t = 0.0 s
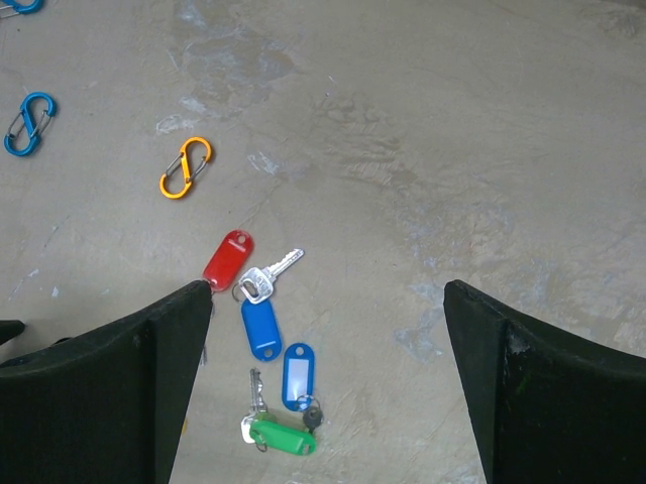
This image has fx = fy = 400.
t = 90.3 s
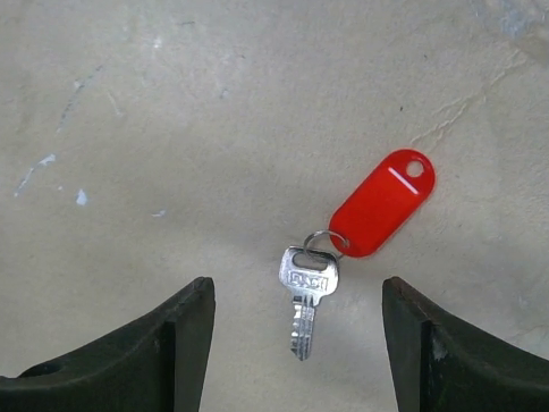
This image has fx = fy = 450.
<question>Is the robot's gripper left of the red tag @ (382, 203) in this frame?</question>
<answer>Yes.</answer>
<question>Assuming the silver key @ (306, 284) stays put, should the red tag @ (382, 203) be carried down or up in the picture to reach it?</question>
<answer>Down.</answer>
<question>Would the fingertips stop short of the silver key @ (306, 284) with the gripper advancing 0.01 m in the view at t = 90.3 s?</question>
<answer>Yes.</answer>
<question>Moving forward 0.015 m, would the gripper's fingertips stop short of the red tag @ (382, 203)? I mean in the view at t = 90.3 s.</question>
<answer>Yes.</answer>
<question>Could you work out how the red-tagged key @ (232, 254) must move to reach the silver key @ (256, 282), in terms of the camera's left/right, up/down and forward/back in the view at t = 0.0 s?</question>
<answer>Right 0.018 m, down 0.021 m, back 0.000 m.</answer>
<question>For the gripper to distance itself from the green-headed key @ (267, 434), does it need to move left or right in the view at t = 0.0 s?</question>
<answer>Right.</answer>
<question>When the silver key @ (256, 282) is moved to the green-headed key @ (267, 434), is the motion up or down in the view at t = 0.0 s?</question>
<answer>Down.</answer>
